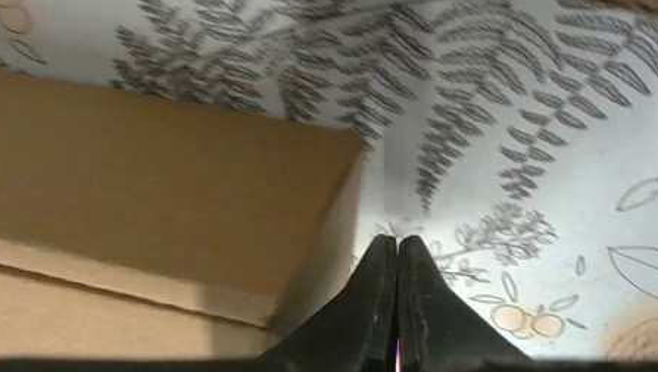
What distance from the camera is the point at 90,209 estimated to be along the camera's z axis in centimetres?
11.8

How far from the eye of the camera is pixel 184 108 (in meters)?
0.154

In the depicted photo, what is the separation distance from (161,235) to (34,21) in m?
0.077

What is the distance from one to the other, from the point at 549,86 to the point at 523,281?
2.13 inches

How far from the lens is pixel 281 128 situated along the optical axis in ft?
0.489

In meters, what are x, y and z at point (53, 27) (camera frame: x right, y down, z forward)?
(-0.064, -0.038, 0.157)

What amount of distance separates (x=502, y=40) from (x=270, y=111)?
0.185 ft

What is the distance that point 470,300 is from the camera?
0.168 m

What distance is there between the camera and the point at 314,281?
0.120 metres

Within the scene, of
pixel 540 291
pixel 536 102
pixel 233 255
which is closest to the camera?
pixel 233 255

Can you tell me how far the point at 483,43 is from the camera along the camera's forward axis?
0.430ft

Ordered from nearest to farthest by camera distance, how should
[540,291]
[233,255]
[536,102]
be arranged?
[233,255]
[536,102]
[540,291]

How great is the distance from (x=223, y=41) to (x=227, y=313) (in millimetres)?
69

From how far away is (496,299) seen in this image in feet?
0.541

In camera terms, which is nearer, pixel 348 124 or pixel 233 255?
pixel 233 255

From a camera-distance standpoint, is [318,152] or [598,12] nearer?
[598,12]

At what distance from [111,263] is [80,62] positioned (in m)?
0.073

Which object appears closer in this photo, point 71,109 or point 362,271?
point 362,271

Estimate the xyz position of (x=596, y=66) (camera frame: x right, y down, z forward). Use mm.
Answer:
(56, -25, 127)

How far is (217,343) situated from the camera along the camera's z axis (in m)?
0.107

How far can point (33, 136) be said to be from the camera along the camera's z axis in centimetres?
13.8

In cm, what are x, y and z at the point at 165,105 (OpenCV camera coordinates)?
(-3.8, -1.9, 15.5)

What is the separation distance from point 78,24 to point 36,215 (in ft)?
0.192
